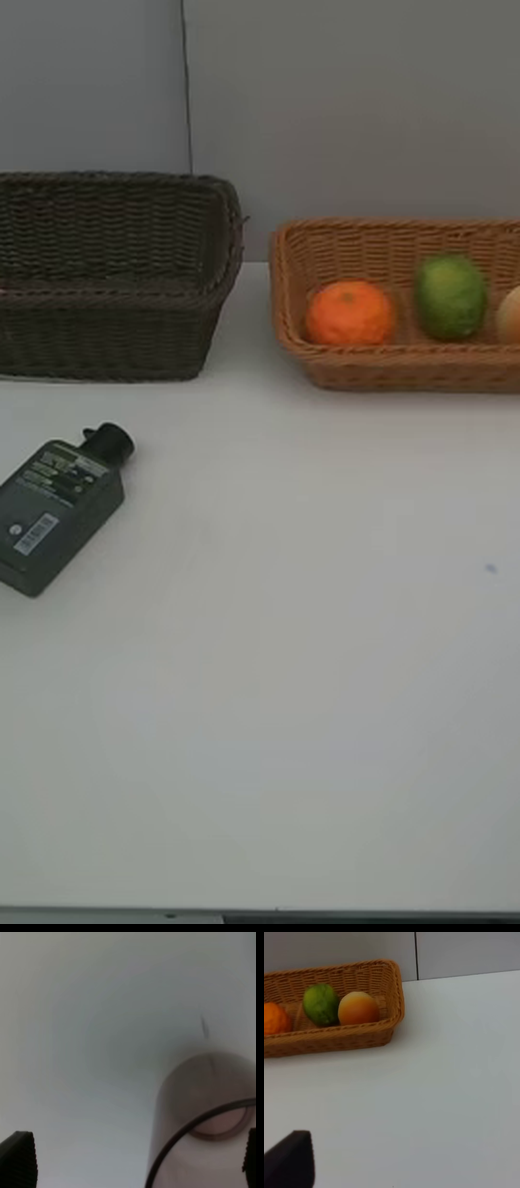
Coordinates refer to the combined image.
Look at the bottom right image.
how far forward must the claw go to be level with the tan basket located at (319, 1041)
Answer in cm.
Looks like 39.1cm.

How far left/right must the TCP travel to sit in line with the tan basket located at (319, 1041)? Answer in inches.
That's 5.3in to the left.

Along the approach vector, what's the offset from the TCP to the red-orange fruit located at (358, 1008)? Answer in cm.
41.6cm ahead.

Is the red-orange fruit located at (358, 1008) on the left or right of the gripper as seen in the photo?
From what I can see, left.

